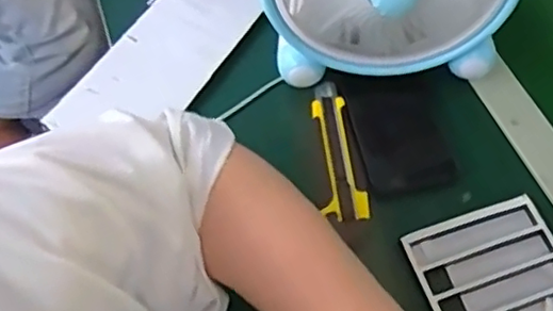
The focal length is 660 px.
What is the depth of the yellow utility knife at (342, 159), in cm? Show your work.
Edge pixels: (328, 80), (344, 221)
Physical size parallel to the image plane ≈ 12.0 cm
Size in the image = √((344 - 328)² + (221 - 80)²) = 142 px
Distance from the camera = focal length · physical size / size in the image = 660 · 12.0 / 142 = 55.8 cm
